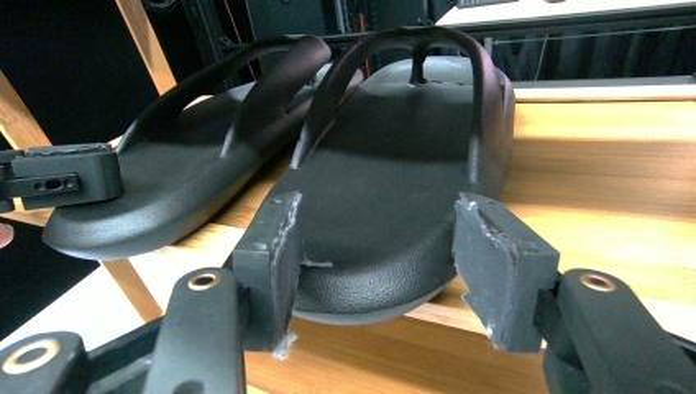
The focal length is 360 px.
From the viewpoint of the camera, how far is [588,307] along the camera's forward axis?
6.1 cm

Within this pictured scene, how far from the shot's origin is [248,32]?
4.733 ft

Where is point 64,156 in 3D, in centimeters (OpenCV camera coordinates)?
(-12.6, -1.8, 15.8)

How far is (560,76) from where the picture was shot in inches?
69.86

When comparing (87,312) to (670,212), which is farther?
(87,312)

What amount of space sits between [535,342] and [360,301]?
43 mm

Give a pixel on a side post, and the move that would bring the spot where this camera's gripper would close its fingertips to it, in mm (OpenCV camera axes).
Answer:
[17,115], offset (-252, -66, 149)

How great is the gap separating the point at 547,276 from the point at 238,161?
158 millimetres

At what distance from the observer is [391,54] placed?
1.80 m

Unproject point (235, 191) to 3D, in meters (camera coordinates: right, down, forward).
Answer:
(-0.060, -0.003, 0.191)

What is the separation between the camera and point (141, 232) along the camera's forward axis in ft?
0.52

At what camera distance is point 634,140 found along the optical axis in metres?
0.20

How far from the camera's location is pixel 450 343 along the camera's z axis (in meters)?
0.31

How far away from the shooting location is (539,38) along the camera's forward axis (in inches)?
68.03

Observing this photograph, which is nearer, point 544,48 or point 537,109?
point 537,109

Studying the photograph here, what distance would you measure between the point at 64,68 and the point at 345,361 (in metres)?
1.10

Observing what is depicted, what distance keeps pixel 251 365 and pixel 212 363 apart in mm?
305

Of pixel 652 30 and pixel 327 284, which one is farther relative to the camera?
pixel 652 30
